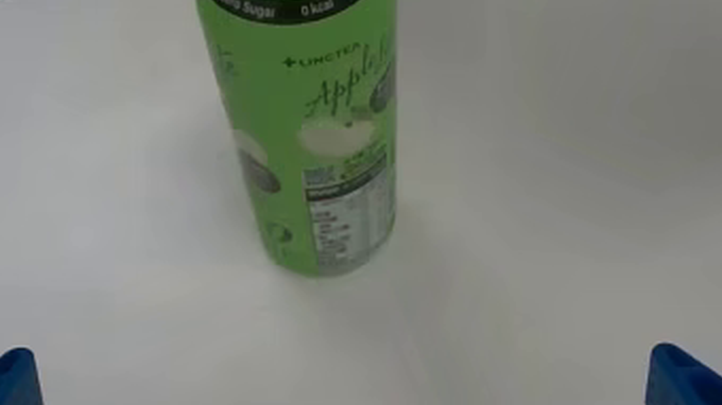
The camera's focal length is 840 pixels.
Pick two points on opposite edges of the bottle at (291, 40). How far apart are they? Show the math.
Actual size ≈ 5.9 cm
Edge pixels: (207, 40), (393, 40)
Size in pixels = 393 − 207 = 186 px
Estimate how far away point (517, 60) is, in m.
0.434
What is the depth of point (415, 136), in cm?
41.0
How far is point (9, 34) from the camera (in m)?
0.465
